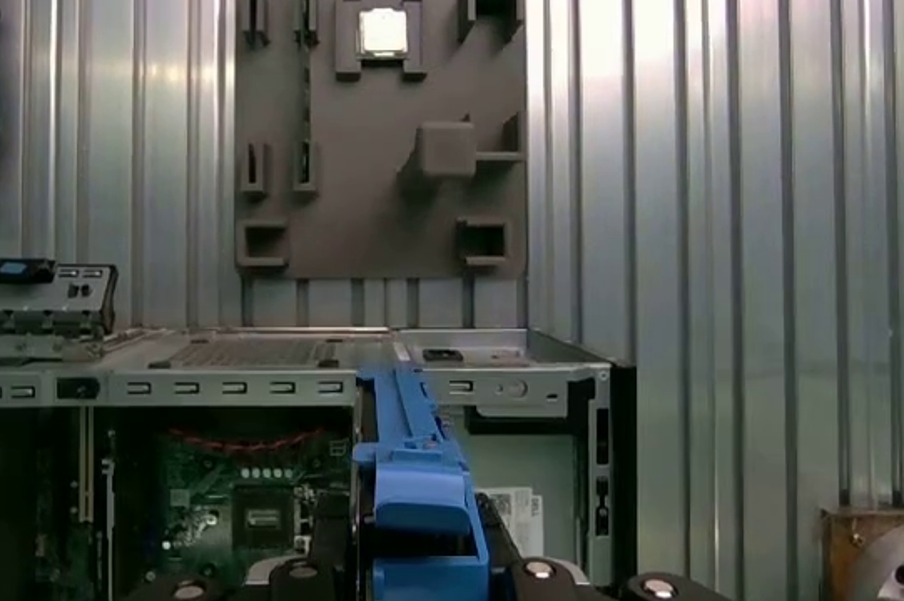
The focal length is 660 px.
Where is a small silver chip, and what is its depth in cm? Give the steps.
Pixel: (381, 25)
Opposite edges: (358, 33), (406, 33)
Size in the image = 406 - 358 = 48 px
Actual size ≈ 3.4 cm
Depth = focal length · actual size / size in the image = 660 · 3.4 / 48 = 46.8 cm
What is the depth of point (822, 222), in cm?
48.2
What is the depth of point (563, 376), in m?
0.31
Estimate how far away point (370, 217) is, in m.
0.47
